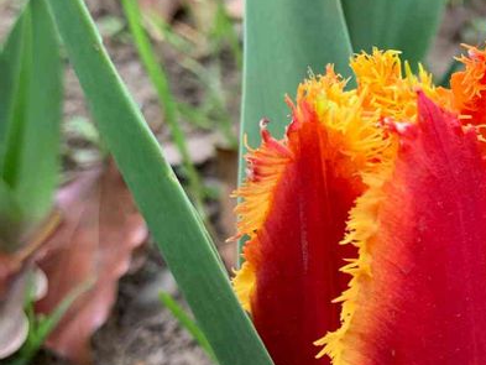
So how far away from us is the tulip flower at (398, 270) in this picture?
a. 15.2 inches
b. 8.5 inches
b
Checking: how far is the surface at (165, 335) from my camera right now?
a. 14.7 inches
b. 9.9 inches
a
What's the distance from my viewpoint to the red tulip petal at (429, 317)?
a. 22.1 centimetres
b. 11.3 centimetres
a
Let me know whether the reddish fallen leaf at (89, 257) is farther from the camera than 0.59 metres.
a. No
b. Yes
a
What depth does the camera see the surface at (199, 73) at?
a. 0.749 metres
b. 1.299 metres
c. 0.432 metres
c
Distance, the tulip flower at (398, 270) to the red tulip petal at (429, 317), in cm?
0.8 centimetres
